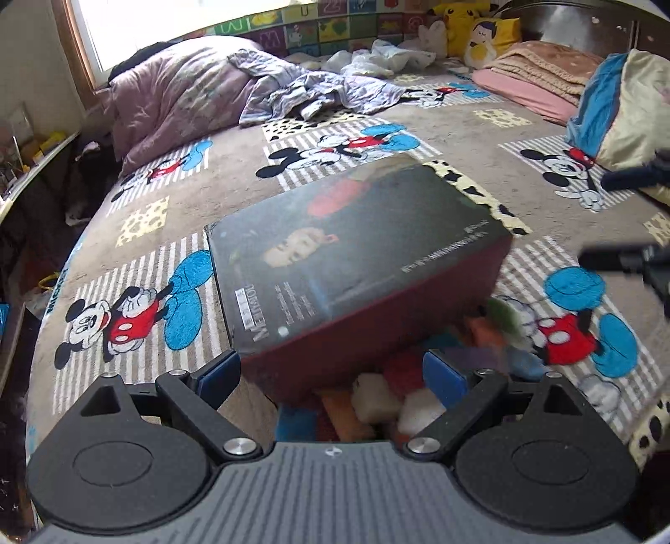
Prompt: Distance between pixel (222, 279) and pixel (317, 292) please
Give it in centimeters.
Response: approx. 9.7 cm

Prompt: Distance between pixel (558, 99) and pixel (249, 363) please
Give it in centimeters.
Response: approx. 109.5 cm

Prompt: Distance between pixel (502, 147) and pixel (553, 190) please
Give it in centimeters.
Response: approx. 18.7 cm

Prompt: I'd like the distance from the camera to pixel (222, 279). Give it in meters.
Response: approx. 0.289 m

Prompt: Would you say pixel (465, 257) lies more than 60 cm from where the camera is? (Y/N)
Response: N

